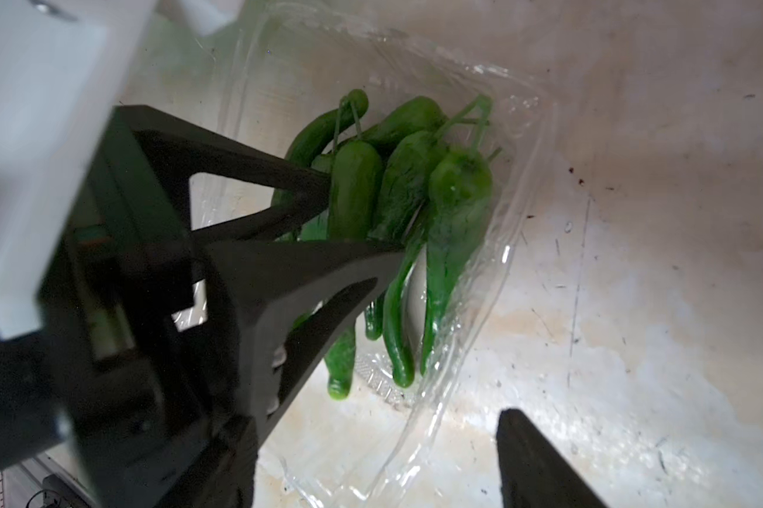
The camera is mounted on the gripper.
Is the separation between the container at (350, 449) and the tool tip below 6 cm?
No
